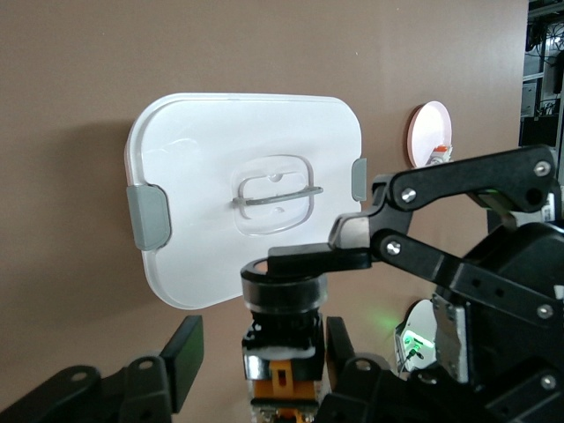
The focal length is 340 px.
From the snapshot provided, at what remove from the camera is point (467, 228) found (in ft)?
3.631

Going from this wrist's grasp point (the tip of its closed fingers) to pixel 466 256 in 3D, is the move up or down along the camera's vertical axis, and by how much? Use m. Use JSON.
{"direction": "up", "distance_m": 0.042}

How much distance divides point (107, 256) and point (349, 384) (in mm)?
444

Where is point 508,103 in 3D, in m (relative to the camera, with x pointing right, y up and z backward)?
(0.750, 0.376, -1.137)

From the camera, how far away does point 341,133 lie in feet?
1.571

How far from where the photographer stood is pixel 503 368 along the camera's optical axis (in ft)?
0.454

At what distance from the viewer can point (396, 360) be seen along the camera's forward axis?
3.169ft

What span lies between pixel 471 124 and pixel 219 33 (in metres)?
0.830

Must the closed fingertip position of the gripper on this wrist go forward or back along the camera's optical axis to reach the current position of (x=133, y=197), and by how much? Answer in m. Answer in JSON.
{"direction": "forward", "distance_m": 0.163}

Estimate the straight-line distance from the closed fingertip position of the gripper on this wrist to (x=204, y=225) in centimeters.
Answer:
22.9

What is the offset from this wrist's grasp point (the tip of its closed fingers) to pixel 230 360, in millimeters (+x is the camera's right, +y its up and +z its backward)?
(-88, -200, -450)

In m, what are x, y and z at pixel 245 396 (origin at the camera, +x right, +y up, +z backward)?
(-0.075, -0.345, -0.648)

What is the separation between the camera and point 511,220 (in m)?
0.151

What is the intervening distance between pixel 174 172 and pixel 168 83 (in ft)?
0.653

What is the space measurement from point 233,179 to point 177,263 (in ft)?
0.361

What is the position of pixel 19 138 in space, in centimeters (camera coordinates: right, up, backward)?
(-30.2, 8.7, -38.6)

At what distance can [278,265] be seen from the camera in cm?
15.3

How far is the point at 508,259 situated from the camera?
141mm

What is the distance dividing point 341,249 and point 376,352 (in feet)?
2.785

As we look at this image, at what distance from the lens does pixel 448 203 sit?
1.007 meters

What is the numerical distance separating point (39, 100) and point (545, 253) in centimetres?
48.8

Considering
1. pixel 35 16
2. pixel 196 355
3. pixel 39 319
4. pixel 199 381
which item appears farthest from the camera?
pixel 199 381

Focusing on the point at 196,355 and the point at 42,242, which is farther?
the point at 42,242

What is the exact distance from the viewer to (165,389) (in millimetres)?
95

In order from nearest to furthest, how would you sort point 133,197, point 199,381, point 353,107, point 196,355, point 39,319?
point 196,355, point 133,197, point 39,319, point 199,381, point 353,107

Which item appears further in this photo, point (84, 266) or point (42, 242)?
point (84, 266)

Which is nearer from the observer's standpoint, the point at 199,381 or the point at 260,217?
the point at 260,217
